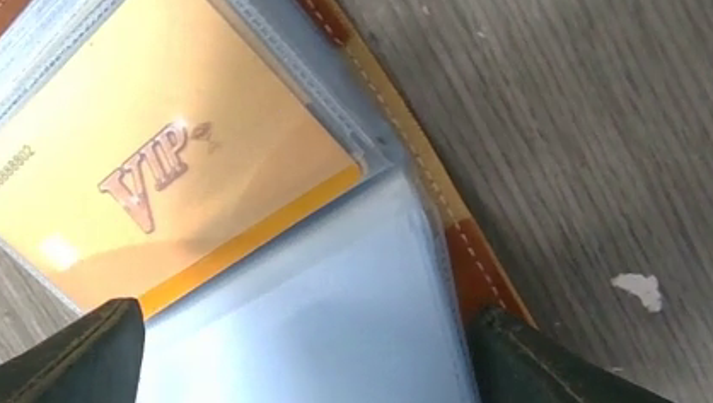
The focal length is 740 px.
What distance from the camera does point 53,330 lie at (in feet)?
0.696

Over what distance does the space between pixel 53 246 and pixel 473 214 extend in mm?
97

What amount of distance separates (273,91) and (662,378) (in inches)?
3.90

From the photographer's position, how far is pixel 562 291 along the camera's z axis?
156 millimetres

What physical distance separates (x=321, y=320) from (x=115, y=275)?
0.057 m

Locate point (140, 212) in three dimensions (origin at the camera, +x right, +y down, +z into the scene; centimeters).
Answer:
(-4.7, 0.2, 15.9)

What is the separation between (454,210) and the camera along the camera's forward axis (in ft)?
0.496

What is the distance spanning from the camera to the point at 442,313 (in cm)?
13.4

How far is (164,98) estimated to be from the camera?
142 millimetres

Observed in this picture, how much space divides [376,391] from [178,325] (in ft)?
0.184

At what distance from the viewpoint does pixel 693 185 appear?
0.458ft

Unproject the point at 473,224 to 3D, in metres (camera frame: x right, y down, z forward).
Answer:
(0.024, 0.005, 0.152)

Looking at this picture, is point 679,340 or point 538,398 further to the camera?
point 679,340

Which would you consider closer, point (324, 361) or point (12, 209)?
point (324, 361)

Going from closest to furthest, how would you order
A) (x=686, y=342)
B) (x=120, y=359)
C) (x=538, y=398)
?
(x=538, y=398) → (x=120, y=359) → (x=686, y=342)

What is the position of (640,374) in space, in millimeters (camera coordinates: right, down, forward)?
(59, 36, 157)

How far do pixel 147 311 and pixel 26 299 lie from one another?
0.060 metres

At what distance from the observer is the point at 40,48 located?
146 millimetres

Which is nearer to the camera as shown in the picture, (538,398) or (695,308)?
(538,398)

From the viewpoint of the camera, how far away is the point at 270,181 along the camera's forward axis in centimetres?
14.8

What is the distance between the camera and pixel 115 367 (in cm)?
12.6

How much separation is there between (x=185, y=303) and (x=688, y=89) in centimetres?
11.3

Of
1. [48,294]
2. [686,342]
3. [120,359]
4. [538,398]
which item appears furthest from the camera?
[48,294]
